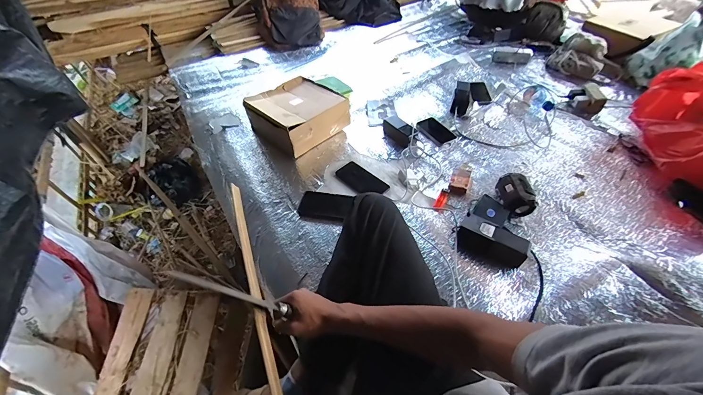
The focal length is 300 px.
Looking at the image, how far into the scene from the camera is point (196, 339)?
79.8 centimetres

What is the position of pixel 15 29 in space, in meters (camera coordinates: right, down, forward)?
(-1.130, -0.564, 1.008)

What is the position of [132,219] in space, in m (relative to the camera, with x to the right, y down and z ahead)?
(-1.091, 0.112, 1.496)

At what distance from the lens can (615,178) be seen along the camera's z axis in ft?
2.676

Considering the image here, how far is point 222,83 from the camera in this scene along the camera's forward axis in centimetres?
129.4

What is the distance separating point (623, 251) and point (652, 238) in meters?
0.093

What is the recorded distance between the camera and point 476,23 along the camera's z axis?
1.509 meters

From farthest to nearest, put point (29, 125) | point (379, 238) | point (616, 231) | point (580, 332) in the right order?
point (29, 125), point (616, 231), point (379, 238), point (580, 332)

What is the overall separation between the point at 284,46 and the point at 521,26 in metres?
1.103

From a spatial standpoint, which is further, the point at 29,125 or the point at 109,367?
the point at 29,125

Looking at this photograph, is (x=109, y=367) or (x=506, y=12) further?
(x=506, y=12)

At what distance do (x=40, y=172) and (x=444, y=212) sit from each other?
1570 mm

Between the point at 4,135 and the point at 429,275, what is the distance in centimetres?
137.6

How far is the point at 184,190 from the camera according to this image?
1.559 meters

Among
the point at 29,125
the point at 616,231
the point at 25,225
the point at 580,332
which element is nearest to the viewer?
the point at 580,332

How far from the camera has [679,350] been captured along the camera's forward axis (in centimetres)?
17.9

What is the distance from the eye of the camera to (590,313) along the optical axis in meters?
0.580

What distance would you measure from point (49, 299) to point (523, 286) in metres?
1.237

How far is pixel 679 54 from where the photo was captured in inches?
37.40

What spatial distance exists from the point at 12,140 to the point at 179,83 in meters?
0.564

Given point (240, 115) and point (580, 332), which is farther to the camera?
point (240, 115)

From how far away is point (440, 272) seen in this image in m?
0.663

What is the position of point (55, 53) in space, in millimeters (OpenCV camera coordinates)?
(-1320, -646, 1339)
